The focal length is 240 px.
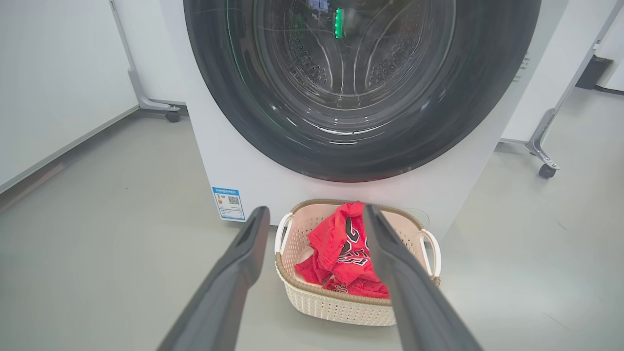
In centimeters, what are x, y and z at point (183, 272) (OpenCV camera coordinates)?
(-27.7, 18.5, 49.8)

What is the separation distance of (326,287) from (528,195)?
885 mm

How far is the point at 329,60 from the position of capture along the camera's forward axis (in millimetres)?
403

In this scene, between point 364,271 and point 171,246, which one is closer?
point 364,271

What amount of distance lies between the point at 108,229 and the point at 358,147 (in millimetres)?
614

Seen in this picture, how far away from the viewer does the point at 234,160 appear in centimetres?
48.3

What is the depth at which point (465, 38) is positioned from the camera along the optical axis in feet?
1.043

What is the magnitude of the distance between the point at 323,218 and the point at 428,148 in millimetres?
237

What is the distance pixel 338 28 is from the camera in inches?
14.65

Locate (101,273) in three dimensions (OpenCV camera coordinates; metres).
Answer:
(-0.438, 0.181, 0.469)

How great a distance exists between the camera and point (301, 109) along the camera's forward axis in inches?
16.96

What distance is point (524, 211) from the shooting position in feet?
2.528

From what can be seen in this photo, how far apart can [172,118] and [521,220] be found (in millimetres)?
1365

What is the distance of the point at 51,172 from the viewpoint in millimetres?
684

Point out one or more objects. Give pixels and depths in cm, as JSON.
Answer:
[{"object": "washing machine", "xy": [234, 166], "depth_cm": 49.3}, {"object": "basket", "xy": [336, 304], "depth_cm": 36.5}]

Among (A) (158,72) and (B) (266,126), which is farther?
(A) (158,72)

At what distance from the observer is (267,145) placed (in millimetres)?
437

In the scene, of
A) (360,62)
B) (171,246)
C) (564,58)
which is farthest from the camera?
(564,58)
